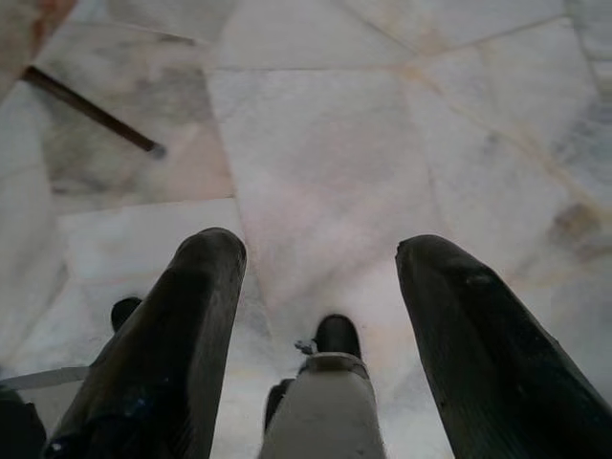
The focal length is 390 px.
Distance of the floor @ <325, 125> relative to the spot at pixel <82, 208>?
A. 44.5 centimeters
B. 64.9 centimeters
A
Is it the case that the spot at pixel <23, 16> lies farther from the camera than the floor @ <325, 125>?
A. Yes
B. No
B
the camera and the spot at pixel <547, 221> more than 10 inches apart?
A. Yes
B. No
A
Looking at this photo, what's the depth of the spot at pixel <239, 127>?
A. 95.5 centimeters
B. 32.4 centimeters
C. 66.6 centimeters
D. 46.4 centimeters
C
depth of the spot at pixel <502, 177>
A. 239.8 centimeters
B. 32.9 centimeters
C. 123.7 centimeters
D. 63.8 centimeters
D
